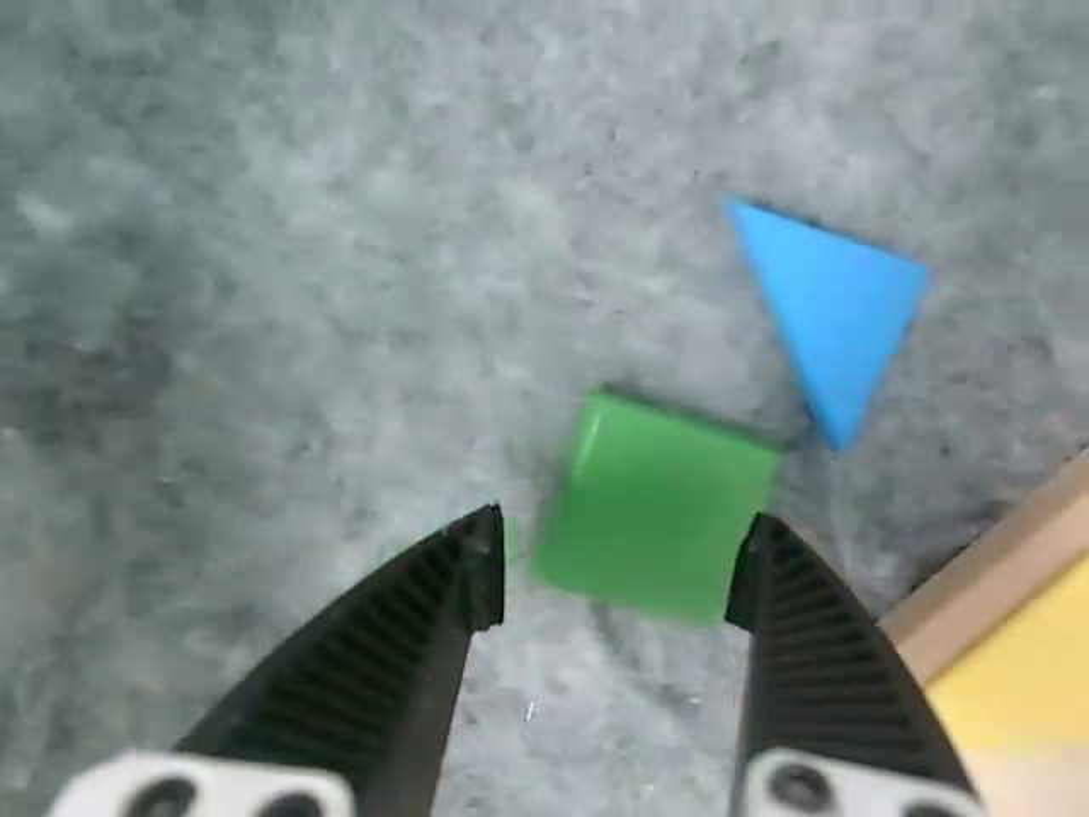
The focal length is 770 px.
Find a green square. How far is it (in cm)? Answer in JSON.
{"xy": [664, 492], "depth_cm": 14.1}
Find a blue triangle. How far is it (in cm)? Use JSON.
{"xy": [841, 297], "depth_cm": 13.1}
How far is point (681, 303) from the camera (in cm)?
13.8
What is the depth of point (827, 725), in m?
0.082
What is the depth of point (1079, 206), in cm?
13.2
